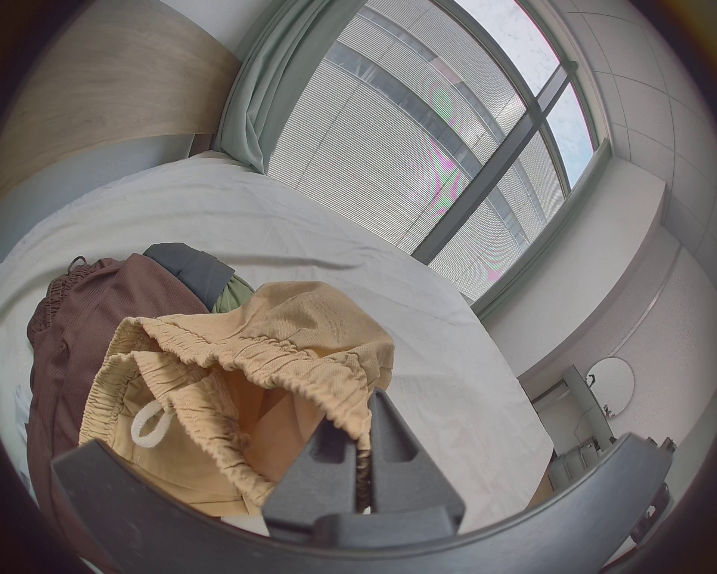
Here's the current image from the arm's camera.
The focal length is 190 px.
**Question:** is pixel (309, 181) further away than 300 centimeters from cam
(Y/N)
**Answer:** N

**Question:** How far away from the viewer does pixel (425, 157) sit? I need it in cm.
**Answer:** 105.4 centimeters

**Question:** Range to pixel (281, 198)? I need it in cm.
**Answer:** 75.7 centimeters

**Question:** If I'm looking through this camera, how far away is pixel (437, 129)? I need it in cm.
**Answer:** 94.2 centimeters

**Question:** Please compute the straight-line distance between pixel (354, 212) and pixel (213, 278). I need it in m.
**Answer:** 1.100 meters

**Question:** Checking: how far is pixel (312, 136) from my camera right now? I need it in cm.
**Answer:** 86.4 centimeters

